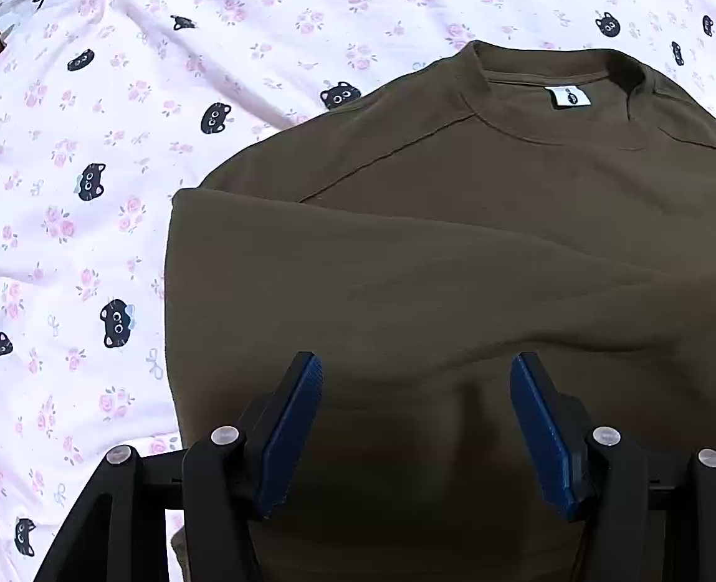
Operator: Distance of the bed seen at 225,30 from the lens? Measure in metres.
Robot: 0.278 m
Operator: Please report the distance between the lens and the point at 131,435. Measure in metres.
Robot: 0.194 m
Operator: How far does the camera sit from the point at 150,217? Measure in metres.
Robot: 0.253 m
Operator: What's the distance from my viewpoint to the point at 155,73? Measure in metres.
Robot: 0.277 m
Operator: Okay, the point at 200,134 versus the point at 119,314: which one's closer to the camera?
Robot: the point at 119,314
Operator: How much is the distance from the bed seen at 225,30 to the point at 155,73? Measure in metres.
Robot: 0.076 m
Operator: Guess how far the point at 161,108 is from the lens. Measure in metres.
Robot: 0.278 m
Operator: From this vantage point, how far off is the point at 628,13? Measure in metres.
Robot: 0.265 m
